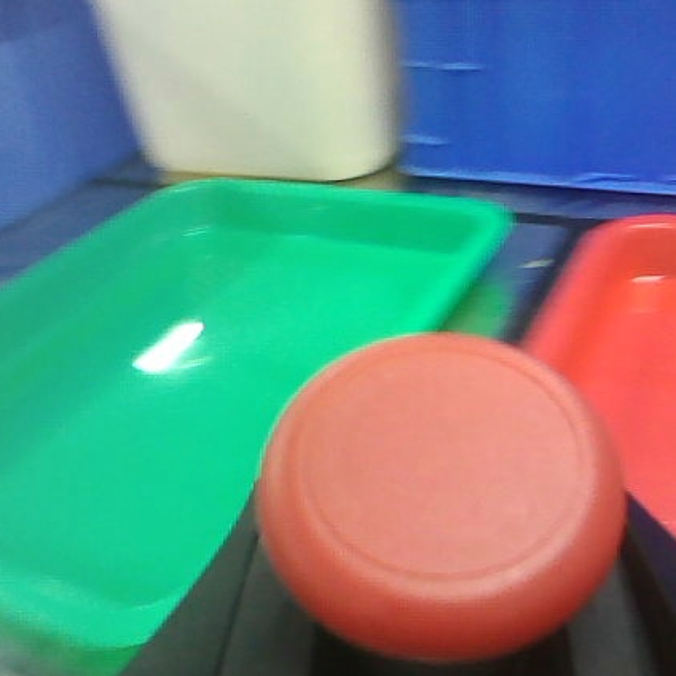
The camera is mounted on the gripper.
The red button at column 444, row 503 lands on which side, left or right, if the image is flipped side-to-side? left
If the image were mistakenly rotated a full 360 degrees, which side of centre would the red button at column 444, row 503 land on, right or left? right
